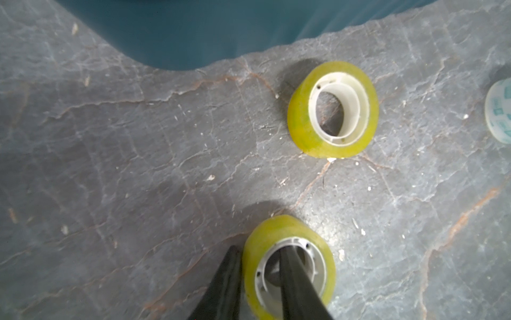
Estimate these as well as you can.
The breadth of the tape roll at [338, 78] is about 48 millimeters.
